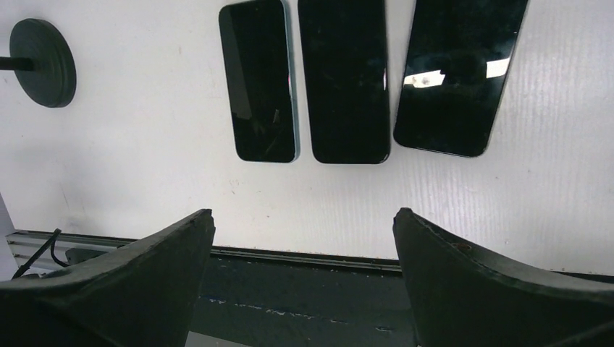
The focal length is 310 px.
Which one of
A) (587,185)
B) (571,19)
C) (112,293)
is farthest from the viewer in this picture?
(587,185)

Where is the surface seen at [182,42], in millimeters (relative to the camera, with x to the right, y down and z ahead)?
(-131, -141, 326)

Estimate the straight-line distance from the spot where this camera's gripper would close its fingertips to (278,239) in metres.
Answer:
0.21

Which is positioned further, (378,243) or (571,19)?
(378,243)

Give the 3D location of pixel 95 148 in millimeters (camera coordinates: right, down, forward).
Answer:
(-298, -39, 435)

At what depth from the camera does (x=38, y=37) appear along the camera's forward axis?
39.7cm

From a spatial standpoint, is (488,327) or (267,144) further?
(267,144)

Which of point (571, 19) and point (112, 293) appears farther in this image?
point (571, 19)

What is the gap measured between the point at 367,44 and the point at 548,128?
145 millimetres

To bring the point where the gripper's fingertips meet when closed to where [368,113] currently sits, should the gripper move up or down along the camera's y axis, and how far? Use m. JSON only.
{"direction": "up", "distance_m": 0.071}

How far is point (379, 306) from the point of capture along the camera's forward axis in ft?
1.05

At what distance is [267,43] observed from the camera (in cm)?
28.2

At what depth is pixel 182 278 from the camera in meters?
0.11

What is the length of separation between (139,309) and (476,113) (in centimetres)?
24.0

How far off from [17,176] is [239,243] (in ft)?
1.54

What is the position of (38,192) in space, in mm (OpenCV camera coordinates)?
(-465, 28, 533)

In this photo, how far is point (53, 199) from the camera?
51.9 cm

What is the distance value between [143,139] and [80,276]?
35.6cm

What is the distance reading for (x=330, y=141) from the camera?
11.18 inches

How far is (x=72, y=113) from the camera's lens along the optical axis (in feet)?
1.43

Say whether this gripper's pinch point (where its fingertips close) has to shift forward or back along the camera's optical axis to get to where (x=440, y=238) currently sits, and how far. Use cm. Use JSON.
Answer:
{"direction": "back", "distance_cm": 4.9}

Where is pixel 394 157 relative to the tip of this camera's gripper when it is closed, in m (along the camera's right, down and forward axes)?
(0.077, -0.034, 0.121)

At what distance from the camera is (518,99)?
0.22 metres

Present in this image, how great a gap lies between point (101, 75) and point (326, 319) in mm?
404

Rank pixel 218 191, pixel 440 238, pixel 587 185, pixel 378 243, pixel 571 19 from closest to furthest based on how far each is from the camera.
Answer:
pixel 440 238, pixel 571 19, pixel 587 185, pixel 378 243, pixel 218 191

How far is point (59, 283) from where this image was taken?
0.07m

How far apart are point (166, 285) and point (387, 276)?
9.95 inches
